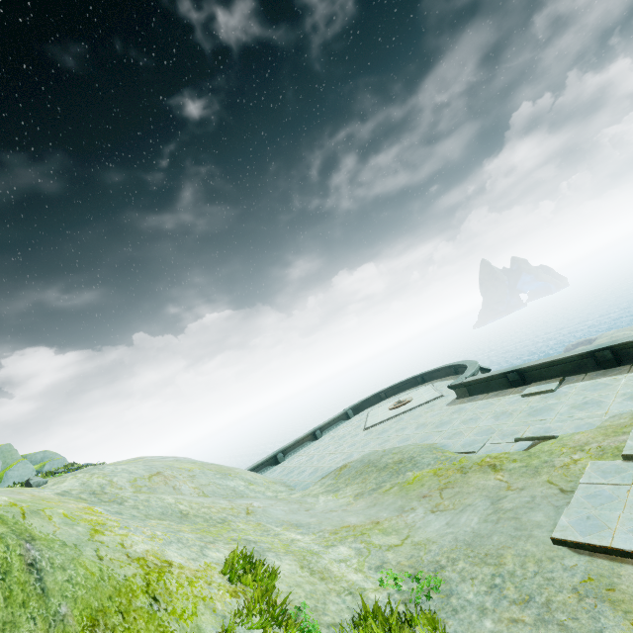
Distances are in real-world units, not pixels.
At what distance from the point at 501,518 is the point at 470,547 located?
3.12ft

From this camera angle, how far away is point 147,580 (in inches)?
173

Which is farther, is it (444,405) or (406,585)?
(444,405)

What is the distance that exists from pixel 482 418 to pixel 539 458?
20.2 ft

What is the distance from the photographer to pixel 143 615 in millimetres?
4027

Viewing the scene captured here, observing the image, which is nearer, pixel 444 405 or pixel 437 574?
pixel 437 574

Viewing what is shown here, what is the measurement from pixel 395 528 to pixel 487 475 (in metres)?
2.74

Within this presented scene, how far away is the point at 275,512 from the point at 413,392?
18896 millimetres

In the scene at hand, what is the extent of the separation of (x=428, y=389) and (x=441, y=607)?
20477 mm

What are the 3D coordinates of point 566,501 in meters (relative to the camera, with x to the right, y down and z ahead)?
(4.65, 3.45, 5.89)

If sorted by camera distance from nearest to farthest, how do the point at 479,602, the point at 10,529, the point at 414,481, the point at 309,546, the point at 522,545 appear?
1. the point at 10,529
2. the point at 479,602
3. the point at 522,545
4. the point at 309,546
5. the point at 414,481

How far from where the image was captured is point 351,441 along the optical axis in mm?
20031

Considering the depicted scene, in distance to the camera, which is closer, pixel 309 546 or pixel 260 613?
pixel 260 613

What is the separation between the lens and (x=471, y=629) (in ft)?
14.2

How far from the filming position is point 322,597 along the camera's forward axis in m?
5.30

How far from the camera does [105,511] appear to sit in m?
6.07

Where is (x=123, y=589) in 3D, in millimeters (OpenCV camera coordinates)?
(-2532, 3581, 4145)

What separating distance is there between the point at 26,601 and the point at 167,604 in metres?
1.59

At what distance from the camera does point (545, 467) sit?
7242 mm

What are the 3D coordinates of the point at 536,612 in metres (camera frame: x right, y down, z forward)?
(2.91, 3.92, 4.19)

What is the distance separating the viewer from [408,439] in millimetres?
15352

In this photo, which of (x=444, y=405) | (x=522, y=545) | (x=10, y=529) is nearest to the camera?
(x=10, y=529)

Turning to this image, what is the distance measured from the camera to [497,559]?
17.4ft
